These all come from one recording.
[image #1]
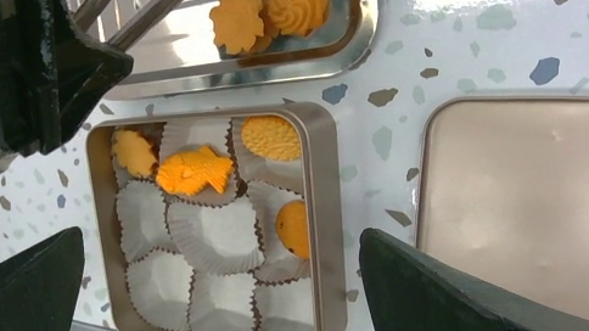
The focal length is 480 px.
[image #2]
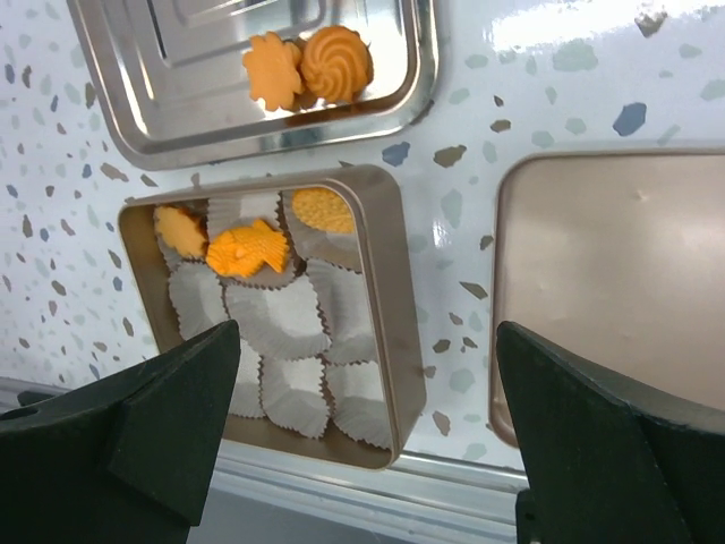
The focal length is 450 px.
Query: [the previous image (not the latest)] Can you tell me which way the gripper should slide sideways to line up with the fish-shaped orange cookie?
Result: Left.
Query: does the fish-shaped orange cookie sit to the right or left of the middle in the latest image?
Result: Left.
